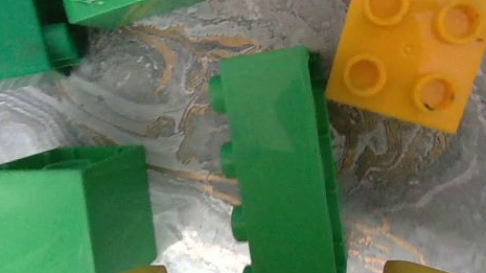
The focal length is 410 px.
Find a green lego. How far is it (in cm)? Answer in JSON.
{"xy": [269, 92], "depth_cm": 8.6}
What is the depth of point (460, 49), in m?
0.09
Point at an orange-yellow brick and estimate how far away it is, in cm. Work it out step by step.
Pixel: (415, 33)
Opposite edges: (344, 28), (478, 65)
Apparent span = sqrt((478 - 344)^2 + (65 - 28)^2) = 139 px
True span ≈ 3.0 cm
Depth = focal length * true span / apparent span = 410 * 3.0 / 139 = 8.8 cm
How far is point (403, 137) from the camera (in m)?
0.11
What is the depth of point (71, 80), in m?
0.13
